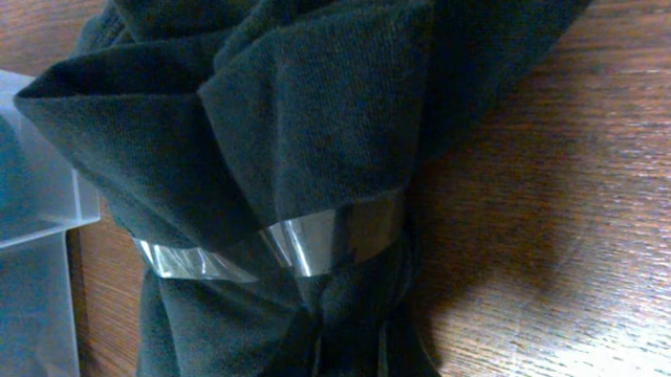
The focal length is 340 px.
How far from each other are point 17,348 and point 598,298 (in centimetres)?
23.5

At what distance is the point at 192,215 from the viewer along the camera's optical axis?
0.309 ft

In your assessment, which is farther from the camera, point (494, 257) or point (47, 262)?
point (47, 262)

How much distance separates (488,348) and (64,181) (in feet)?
0.616

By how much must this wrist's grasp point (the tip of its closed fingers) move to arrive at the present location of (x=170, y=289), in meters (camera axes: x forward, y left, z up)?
(0.018, 0.054, 0.001)

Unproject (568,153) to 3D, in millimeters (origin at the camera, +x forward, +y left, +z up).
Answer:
(78, -55, 8)

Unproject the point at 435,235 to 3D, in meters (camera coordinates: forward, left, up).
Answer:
(0.095, -0.029, -0.013)

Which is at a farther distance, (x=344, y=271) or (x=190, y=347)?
(x=190, y=347)

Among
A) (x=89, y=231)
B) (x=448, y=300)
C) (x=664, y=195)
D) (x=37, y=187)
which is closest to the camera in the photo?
(x=664, y=195)

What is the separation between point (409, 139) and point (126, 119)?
71 millimetres

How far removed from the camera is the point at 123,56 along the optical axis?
4.06 inches

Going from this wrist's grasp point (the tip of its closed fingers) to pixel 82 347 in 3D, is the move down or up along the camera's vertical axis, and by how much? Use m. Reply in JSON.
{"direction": "down", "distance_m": 0.057}

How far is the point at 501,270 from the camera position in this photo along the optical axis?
0.287 ft

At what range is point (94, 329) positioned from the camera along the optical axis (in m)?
0.186

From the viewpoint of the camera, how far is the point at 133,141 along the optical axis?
3.45 inches

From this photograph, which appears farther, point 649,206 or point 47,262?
point 47,262

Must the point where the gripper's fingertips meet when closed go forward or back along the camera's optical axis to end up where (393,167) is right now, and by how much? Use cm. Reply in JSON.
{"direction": "back", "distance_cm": 1.9}

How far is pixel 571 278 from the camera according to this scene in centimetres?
8.0

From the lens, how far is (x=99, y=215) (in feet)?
0.557

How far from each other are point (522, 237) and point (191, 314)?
10.1 cm

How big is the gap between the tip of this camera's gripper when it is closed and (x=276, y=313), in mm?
20

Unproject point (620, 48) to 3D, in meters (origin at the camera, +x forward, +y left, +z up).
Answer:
(0.072, -0.062, 0.030)

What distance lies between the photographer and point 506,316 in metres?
0.088

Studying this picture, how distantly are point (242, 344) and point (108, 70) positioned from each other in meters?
0.094

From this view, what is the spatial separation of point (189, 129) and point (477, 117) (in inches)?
2.93

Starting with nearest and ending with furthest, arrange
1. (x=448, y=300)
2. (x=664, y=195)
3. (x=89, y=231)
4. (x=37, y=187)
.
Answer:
(x=664, y=195) < (x=448, y=300) < (x=37, y=187) < (x=89, y=231)

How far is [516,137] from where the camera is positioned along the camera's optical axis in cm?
8.3
